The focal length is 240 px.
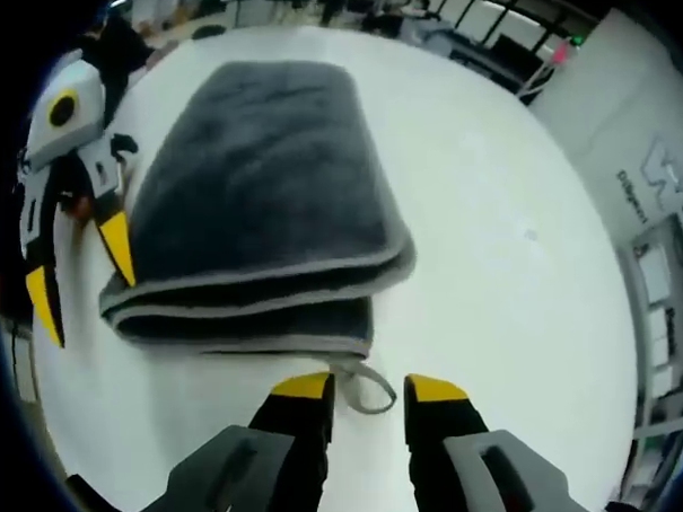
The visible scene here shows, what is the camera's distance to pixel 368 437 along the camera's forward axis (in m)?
0.115

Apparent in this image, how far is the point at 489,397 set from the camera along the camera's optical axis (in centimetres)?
13.7

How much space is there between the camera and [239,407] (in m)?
0.109

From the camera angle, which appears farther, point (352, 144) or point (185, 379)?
point (352, 144)

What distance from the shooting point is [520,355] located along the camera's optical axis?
0.514 feet

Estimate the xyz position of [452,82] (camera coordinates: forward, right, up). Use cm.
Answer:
(40.0, 24.0, 40.6)

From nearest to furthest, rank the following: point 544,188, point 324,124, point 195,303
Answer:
1. point 195,303
2. point 324,124
3. point 544,188

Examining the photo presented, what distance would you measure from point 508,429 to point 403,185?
0.791ft

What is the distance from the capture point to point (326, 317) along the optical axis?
12.4cm

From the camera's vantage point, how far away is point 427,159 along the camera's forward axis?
0.751 feet

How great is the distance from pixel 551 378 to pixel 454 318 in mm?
157

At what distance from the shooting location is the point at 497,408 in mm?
133

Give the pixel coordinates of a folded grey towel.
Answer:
(269, 188)

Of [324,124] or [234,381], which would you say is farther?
[324,124]

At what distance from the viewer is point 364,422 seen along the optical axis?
11.9 centimetres

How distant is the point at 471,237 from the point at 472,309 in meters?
0.069

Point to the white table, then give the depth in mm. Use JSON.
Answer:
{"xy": [506, 267], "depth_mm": 193}

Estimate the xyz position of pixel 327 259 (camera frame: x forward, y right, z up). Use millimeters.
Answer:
(114, -6, -2)

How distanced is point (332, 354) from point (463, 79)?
2.318ft
